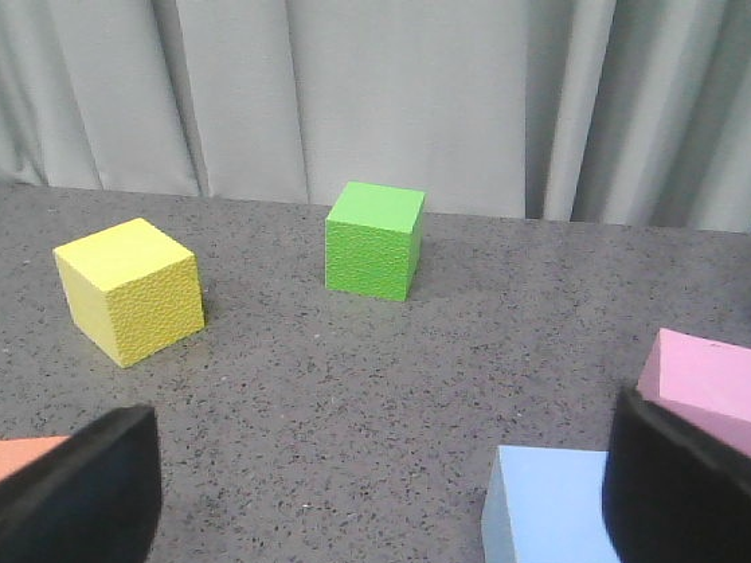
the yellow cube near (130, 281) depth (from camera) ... 386 millimeters
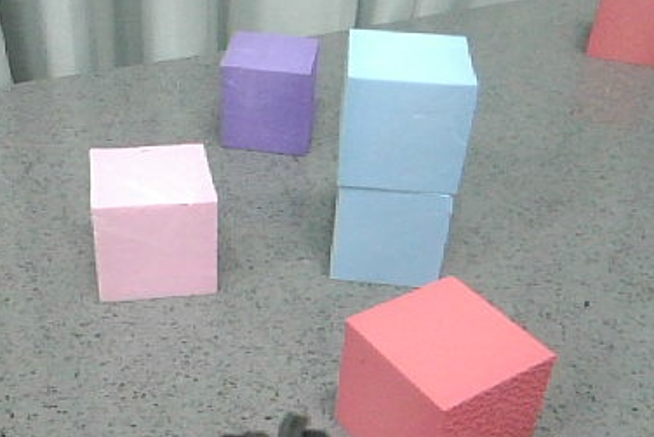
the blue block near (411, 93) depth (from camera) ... 401 millimeters
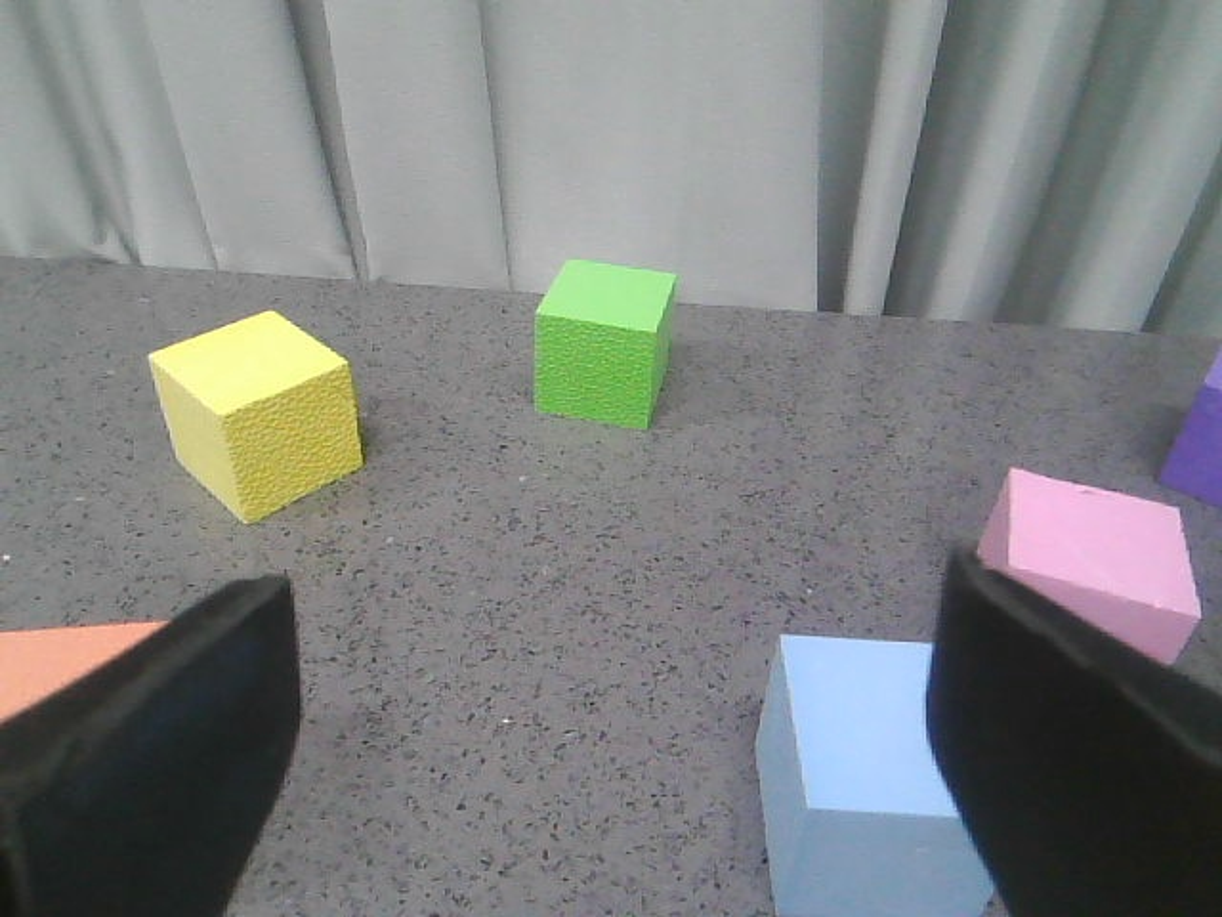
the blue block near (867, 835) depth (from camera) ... 260 millimeters
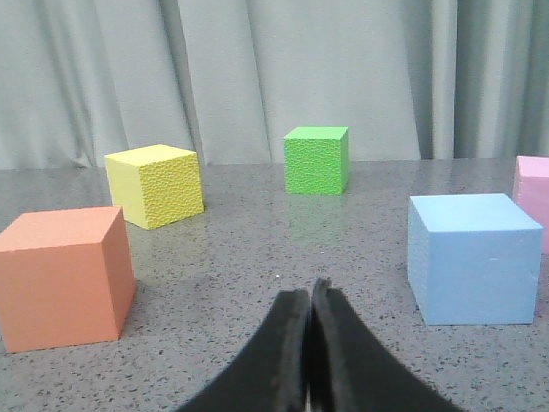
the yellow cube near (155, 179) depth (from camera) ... 435 millimeters
